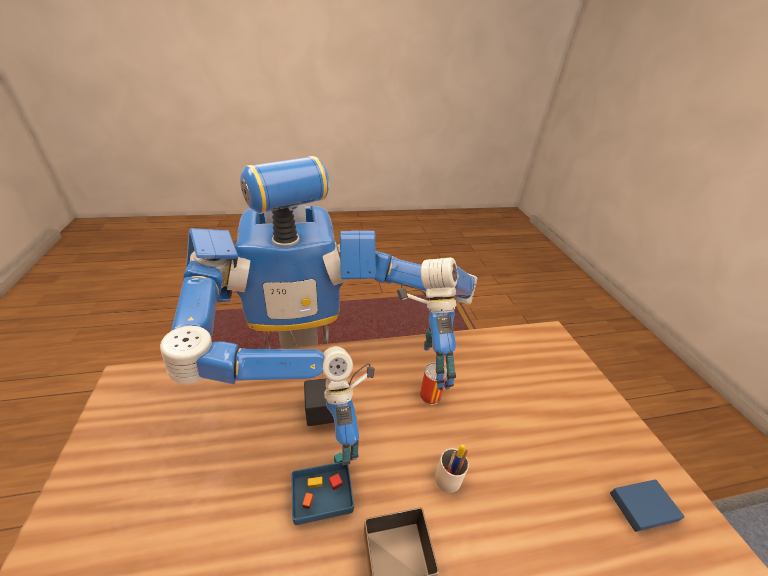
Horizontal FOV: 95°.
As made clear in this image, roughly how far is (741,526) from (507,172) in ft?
11.391

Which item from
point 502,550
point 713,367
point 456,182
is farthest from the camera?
point 456,182

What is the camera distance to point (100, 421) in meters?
0.970

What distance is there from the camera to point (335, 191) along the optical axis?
3.658 meters

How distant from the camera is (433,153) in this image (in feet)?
11.867

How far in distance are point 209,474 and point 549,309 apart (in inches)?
100.05

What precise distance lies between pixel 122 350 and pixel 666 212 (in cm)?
369.9

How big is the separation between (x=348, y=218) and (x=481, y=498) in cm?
314.3

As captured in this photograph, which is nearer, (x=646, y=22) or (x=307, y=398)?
(x=307, y=398)

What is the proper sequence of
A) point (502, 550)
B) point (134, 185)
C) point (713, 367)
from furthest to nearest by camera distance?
point (134, 185)
point (713, 367)
point (502, 550)

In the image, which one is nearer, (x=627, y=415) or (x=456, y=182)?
(x=627, y=415)

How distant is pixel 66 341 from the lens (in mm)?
2157

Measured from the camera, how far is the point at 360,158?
11.484 feet

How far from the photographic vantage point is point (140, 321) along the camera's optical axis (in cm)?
233.1

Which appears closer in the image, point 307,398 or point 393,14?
point 307,398

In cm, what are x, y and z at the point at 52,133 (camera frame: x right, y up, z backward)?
(-270.8, 126.2, -287.8)

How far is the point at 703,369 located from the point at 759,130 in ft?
4.699

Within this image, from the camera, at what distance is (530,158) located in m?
3.870

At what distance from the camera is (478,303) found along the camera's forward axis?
2727mm

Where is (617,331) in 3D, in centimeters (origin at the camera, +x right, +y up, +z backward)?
(171.1, -31.9, -258.2)

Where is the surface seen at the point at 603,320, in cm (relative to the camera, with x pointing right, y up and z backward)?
(166.3, -24.6, -267.0)

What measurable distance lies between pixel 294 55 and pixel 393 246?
1.772m

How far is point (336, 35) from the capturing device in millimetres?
2854
